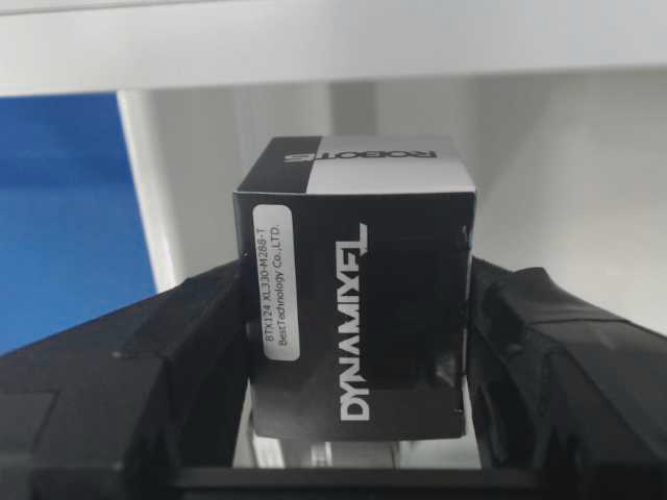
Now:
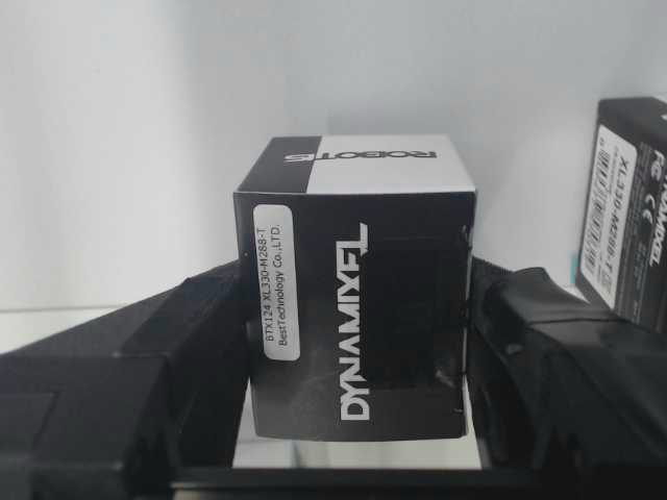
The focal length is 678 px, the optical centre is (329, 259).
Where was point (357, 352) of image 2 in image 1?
moved
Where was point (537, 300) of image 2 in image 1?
on the gripper
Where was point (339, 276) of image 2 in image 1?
moved
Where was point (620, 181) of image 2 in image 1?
out of view
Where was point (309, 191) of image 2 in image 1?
moved
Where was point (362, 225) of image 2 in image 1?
moved
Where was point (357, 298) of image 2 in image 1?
moved
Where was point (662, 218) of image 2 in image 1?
out of view
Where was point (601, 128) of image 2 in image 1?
out of view
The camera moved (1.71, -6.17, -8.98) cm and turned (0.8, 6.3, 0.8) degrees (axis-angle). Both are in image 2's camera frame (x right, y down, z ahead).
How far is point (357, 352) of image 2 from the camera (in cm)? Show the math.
In image 1: it moved, so can't triangulate
Depth ≈ 14.1 cm
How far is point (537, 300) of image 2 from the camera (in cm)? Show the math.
In image 1: it moves with the camera, so can't triangulate
Depth ≈ 11.2 cm
